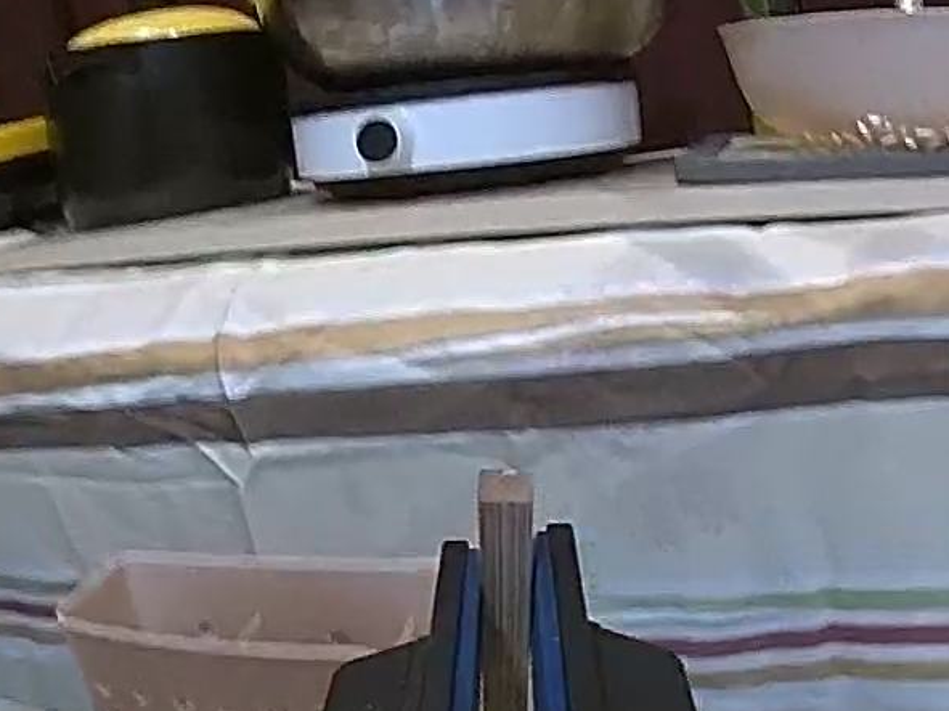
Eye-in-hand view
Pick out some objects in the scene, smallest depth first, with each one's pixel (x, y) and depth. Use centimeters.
- white portable stove: [479, 130], 59.8 cm
- black pot: [167, 109], 72.0 cm

